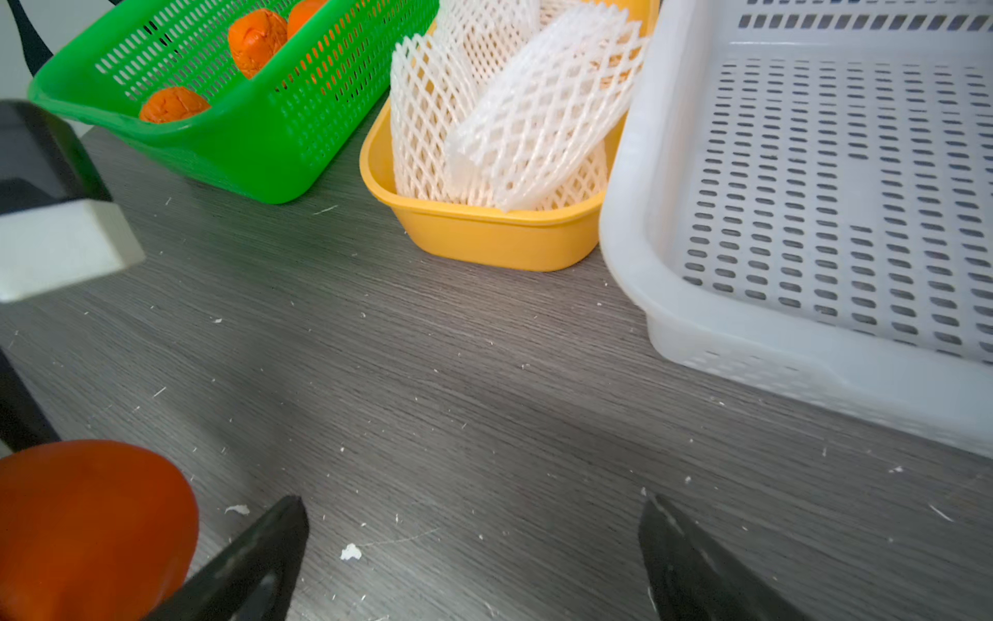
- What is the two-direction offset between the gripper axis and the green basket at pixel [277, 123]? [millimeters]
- left by 145mm; up by 90mm
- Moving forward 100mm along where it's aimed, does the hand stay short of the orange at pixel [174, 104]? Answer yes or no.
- yes
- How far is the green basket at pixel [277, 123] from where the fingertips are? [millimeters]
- approx. 274mm
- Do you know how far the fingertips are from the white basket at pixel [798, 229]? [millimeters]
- approx. 242mm
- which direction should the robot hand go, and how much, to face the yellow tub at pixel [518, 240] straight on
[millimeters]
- right by 21mm; up by 35mm
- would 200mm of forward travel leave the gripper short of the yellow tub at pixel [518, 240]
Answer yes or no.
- no
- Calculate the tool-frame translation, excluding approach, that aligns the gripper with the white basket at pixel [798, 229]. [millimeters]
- right by 190mm; up by 37mm
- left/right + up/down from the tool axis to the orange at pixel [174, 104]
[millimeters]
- left by 271mm; up by 105mm
